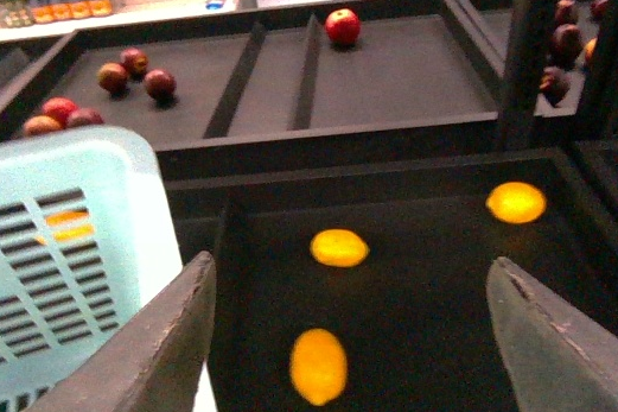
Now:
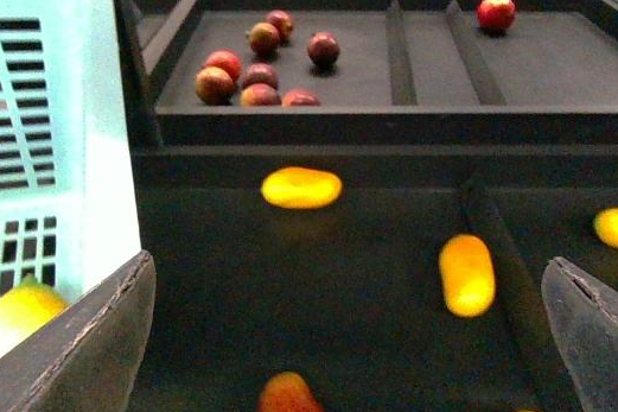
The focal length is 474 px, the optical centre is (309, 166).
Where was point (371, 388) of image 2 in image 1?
out of view
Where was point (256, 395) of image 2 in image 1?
out of view
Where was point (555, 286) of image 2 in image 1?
on the gripper
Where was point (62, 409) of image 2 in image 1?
on the gripper
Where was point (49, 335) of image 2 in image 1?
on the gripper
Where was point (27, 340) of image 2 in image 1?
on the gripper
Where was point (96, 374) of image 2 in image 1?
on the gripper
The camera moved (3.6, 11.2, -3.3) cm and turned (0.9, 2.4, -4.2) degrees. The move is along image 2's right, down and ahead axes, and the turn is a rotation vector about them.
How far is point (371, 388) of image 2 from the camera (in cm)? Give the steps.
In image 1: out of view, so can't triangulate
Depth by eye ≈ 51.1 cm
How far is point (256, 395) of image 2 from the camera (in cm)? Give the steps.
In image 1: out of view, so can't triangulate
Depth by eye ≈ 50.4 cm
